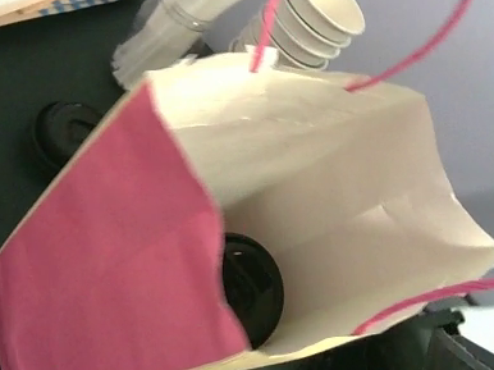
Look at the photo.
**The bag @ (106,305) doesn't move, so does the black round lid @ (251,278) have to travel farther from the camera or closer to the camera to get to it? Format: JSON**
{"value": "closer"}

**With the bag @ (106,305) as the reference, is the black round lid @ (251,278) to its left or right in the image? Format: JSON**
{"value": "right"}

